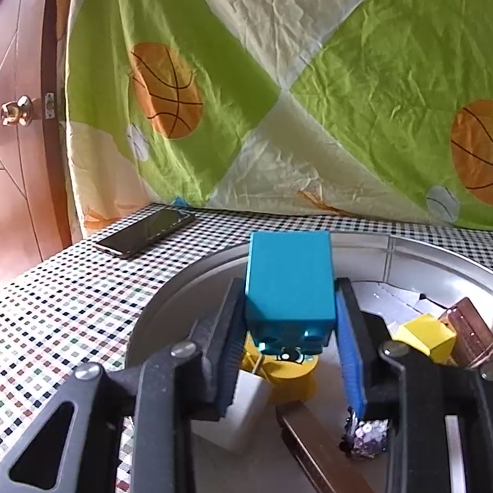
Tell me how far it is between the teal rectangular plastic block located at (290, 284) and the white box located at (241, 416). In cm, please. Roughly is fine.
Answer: The distance is about 9 centimetres.
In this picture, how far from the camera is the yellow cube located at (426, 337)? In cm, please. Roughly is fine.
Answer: I'd say 16 centimetres.
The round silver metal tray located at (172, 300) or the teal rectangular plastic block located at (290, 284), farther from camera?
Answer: The round silver metal tray is the farther one.
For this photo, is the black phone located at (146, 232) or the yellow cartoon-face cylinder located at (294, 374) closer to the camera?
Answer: the yellow cartoon-face cylinder
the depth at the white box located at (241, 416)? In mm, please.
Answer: The camera is 141 millimetres from the white box located at (241, 416).
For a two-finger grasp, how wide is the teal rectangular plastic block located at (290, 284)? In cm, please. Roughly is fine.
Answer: Around 3 centimetres, I'd say.
